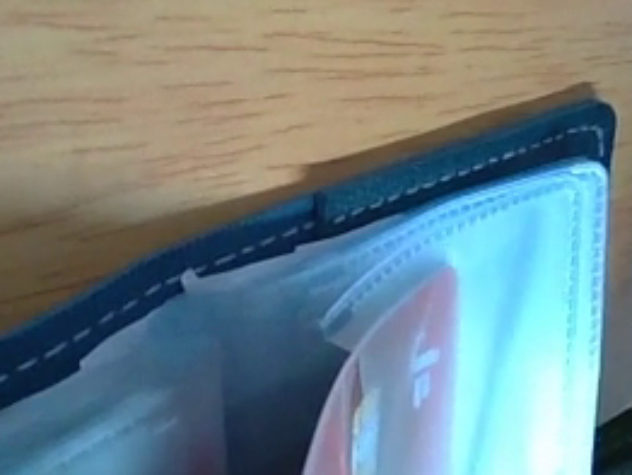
<question>In terms of depth, which comes first from the camera: the spot at pixel [507, 341] or the spot at pixel [278, 300]?</question>
<answer>The spot at pixel [278, 300] is the nearer one.</answer>
<question>In this image, is the spot at pixel [452, 338] over 5 cm away from the camera? True or false?</question>
<answer>true</answer>
<question>How much depth separates the spot at pixel [300, 244] from the spot at pixel [510, 174]?</question>
<answer>Around 2 cm, I think.</answer>
